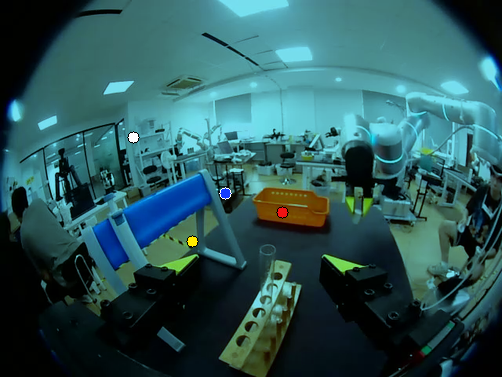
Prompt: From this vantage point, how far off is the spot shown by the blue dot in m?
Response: 2.59

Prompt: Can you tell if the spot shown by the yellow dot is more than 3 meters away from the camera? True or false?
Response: false

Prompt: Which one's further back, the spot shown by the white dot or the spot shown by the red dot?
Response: spot shown by the white dot

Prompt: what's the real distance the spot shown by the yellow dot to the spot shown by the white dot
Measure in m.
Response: 3.72

